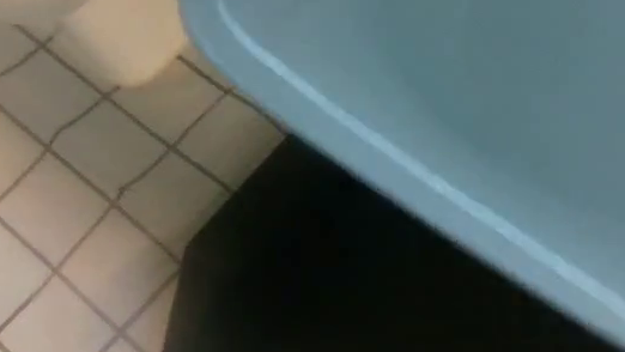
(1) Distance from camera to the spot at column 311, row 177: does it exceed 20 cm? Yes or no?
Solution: Yes.
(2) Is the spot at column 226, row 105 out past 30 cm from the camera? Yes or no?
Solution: Yes.
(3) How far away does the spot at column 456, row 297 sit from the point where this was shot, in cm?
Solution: About 48.3 cm.
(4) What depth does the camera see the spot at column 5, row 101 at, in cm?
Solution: About 55.6 cm.
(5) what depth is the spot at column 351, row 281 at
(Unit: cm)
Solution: About 49.2 cm.
